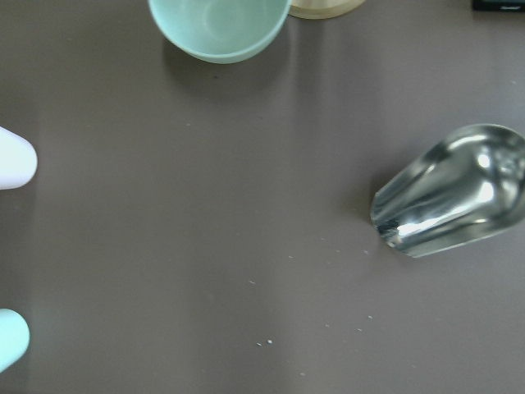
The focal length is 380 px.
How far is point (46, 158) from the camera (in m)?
0.41
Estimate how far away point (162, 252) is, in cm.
39.4
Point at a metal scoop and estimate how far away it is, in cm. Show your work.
Pixel: (458, 196)
Endpoints: (437, 143), (467, 242)
Span in pixels = sqrt((467 - 437)**2 + (242 - 143)**2) = 103 px
Actual span ~ 9.6 cm
Depth = focal length * actual span / span in pixels = 380 * 9.6 / 103 = 35.4 cm
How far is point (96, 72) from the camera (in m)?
0.41
